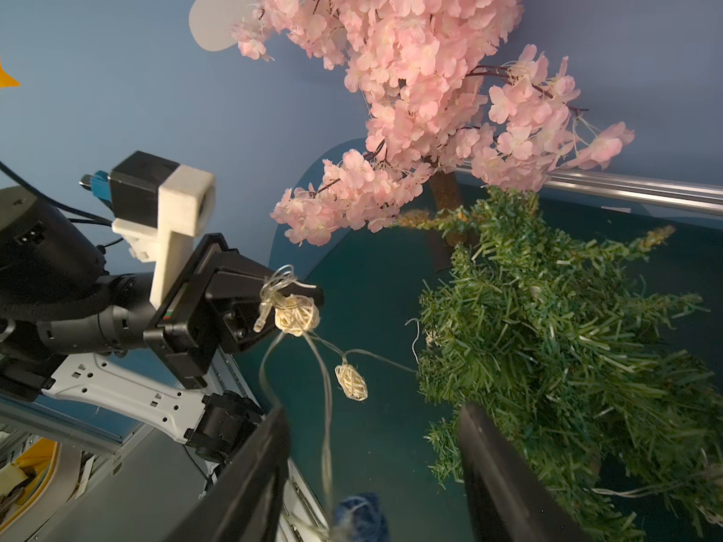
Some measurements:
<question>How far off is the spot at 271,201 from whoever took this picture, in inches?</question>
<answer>approx. 32.4 inches</answer>
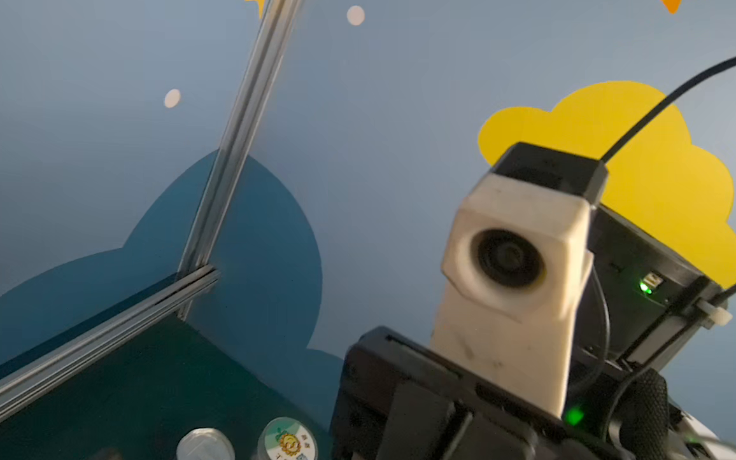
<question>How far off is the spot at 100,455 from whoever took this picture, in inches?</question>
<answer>approx. 20.7 inches</answer>
